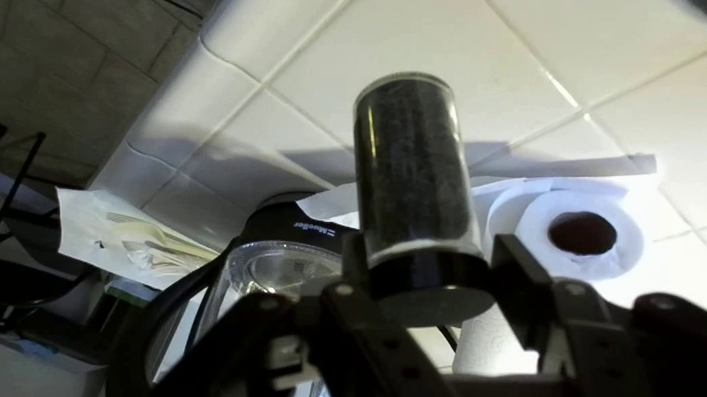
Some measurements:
The point at column 185, row 296 appears at a camera distance of 43.8 centimetres.
The point at column 117, row 172 appears at a camera distance of 48.2 centimetres.
The point at column 179, row 69 appears at a camera distance of 36.5 centimetres.
The point at column 90, row 204 appears at a camera distance of 53.2 centimetres.
The point at column 432, row 148 appears at a camera distance of 18.5 centimetres.
The point at column 334, row 184 appears at a camera distance of 43.1 centimetres.
The range from the camera to the point at column 187, row 23 is 155.7 centimetres.
